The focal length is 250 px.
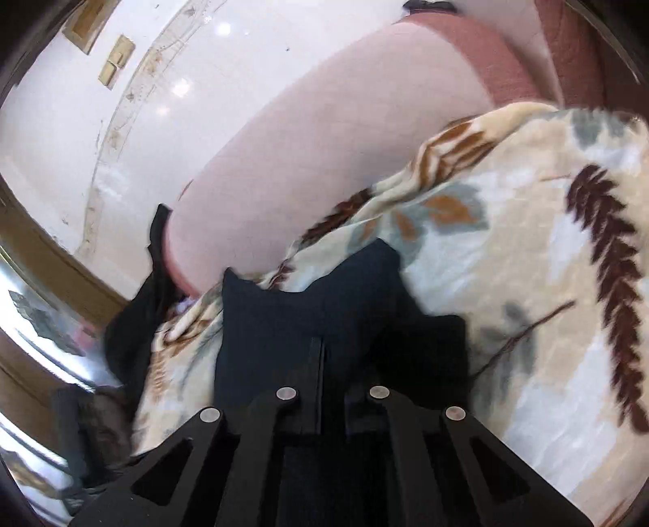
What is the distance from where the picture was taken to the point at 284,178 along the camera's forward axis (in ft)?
1.071

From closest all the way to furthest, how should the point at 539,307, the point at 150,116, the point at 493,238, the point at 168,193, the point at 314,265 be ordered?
the point at 539,307
the point at 493,238
the point at 314,265
the point at 150,116
the point at 168,193

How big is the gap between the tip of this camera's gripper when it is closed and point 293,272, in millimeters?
236

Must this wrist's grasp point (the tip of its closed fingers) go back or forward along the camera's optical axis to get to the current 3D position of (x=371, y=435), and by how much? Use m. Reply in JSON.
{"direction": "back", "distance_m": 0.062}

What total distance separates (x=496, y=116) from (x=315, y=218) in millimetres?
276

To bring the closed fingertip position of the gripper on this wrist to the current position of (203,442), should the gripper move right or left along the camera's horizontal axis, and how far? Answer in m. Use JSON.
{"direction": "left", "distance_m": 0.036}

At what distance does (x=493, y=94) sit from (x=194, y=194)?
520mm

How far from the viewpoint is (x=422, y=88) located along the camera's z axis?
0.725 feet

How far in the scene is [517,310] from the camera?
0.138 meters

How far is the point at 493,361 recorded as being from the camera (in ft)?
0.435

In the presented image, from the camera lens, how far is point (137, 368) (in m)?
0.500

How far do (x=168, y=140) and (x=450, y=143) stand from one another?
0.684 m

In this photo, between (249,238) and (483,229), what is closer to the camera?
(483,229)

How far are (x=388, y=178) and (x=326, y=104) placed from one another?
0.131 m

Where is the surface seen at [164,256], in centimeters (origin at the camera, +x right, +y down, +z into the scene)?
(-39.9, -5.4, 51.1)

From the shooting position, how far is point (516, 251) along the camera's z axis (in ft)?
0.527

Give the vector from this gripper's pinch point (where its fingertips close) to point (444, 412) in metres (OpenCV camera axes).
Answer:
(0.036, 0.007, -0.063)

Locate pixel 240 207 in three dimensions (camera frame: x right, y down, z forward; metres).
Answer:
(-0.139, -0.112, 0.368)

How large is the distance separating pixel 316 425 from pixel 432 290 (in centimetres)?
16.4

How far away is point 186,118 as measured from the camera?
47.0 centimetres

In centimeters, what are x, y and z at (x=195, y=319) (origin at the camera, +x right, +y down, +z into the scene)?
(-26.9, 8.4, 45.1)

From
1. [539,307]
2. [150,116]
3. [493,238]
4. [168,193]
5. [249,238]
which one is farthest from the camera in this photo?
[168,193]

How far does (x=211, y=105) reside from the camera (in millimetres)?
452

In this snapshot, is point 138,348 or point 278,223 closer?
point 278,223

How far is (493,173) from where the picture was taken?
0.197 meters

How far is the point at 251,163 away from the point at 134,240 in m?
0.824

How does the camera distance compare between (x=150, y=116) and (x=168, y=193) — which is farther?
(x=168, y=193)
